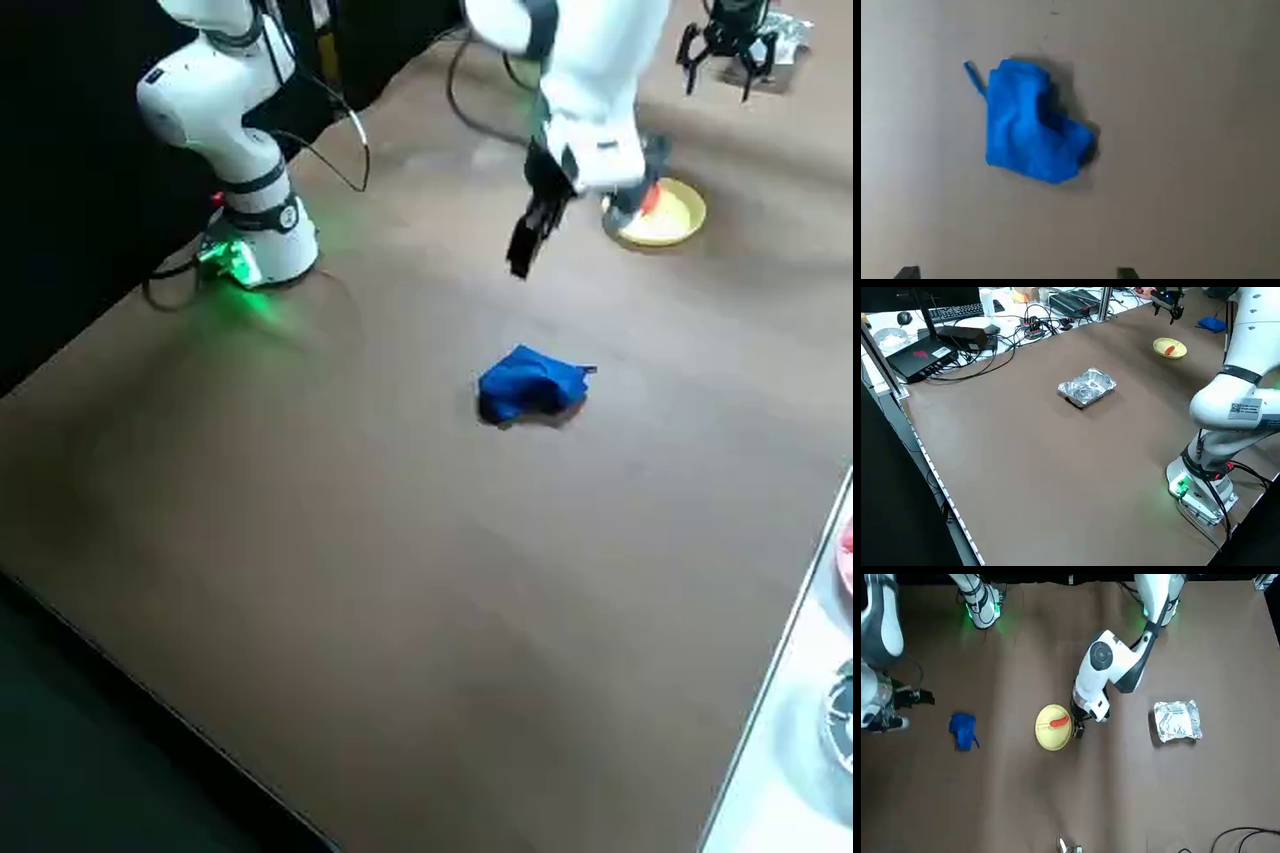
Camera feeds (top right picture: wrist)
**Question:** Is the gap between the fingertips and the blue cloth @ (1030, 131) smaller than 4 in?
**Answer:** Nope

